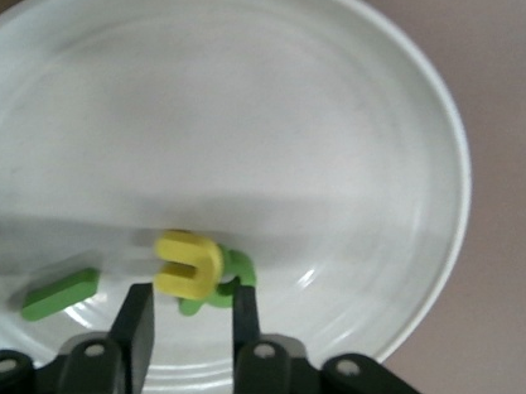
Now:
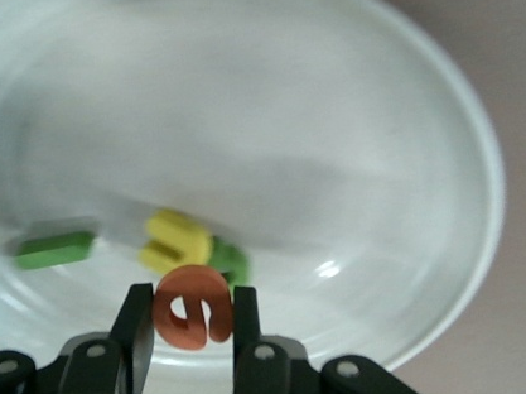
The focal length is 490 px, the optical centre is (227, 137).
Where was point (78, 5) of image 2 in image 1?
[53, 42]
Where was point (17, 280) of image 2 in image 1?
[25, 336]
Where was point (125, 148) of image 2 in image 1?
[115, 175]
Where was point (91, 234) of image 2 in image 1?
[97, 269]
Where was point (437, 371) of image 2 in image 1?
[447, 337]
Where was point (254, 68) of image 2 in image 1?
[223, 73]
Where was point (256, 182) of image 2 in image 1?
[245, 183]
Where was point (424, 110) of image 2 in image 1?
[382, 81]
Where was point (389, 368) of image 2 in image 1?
[404, 336]
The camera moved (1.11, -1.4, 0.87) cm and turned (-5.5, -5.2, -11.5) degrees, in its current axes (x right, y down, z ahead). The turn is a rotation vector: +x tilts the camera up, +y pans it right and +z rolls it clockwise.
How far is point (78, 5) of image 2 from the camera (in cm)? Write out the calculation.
Match in image 1: (53, 42)
Lens distortion: small
With the camera's turn undone = (53, 42) rotated by (5.5, 5.2, 11.5) degrees = (124, -33)
Shift in x = 124 - 78 = 46 px
Pixels from centre = 124 - 227 = -103 px
Depth = (focal length · move right - pixels from centre · move ahead) / shift = (490 · 1.11 - (-103) · 0.87) / 46 = (543.9 - (-89.61)) / 46 = 633.51 / 46 = 13.8 cm
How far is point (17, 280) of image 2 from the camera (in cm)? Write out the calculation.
Match in image 1: (25, 336)
Lens distortion: small
With the camera's turn undone = (25, 336) rotated by (5.5, 5.2, 11.5) degrees = (52, 241)
Shift in y = 241 - 280 = -39 px
Pixels from centre = 241 - 137 = 104 px
Depth = (focal length · move down - pixels from centre · move ahead) / shift = (490 · (-1.4) - 104 · 0.87) / (-39) = (-686 - 90.48) / (-39) = -776.48 / (-39) = 19.9 cm
